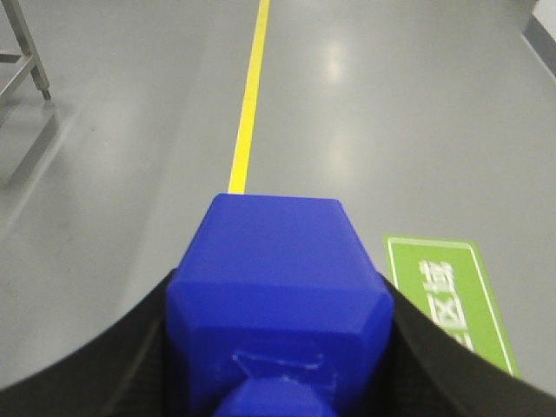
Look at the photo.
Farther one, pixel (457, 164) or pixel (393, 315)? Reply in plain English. Pixel (457, 164) is deeper.
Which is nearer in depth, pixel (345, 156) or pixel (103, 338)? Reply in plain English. Pixel (103, 338), I think.
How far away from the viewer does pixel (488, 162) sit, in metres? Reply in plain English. Its depth is about 1.68 m.
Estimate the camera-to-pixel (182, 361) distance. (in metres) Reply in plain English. Around 0.09 m.
